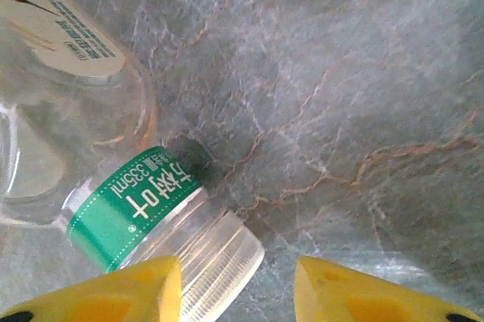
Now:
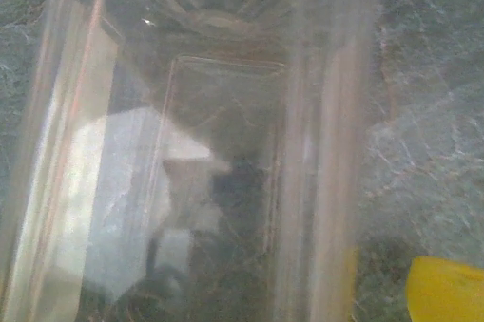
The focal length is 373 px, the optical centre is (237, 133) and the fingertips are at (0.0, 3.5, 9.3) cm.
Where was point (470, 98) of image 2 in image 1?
out of view
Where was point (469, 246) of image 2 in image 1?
[268, 70]
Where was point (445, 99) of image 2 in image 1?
out of view
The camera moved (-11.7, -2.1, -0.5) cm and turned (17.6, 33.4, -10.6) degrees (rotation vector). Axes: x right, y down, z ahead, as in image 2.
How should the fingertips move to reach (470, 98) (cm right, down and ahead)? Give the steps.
Same point in image 1: out of view, so can't triangulate
Depth by eye ~ 10.8 cm
Right of the camera = (x - centre x) * depth / focal length = (470 - 237) * 10.8 / 373 = 6.7 cm
Down from the camera = (y - centre y) * depth / focal length = (98 - 133) * 10.8 / 373 = -1.0 cm
From the fingertips = (right, down, depth) - fingertips = (6.7, -1.0, 10.8) - (0.0, 3.5, 9.3) = (6.7, -4.5, 1.5) cm
Is that point where the fingertips would close? no
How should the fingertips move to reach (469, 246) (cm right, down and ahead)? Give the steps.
Same point in image 1: (268, 70)
Lens distortion: small
Without the rotation = (268, 70) rotated by (-17.6, -33.4, 10.6) degrees = (35, 173)
Shift in x = 35 - 469 = -434 px
Pixels from centre = 35 - 237 = -202 px
Depth = (focal length * move right - pixels from centre * move ahead) / shift = (373 * (-11.7) - (-202) * (-0.5)) / (-434) = (-4364.1 - 101) / (-434) = -4465.1 / (-434) = 10.3 cm
Right of the camera = (x - centre x) * depth / focal length = (469 - 237) * 10.3 / 373 = 6.4 cm
Down from the camera = (y - centre y) * depth / focal length = (246 - 133) * 10.3 / 373 = 3.1 cm
From the fingertips = (right, down, depth) - fingertips = (6.4, 3.1, 10.3) - (0.0, 3.5, 9.3) = (6.4, -0.4, 1.0) cm
Is that point where the fingertips would close? no
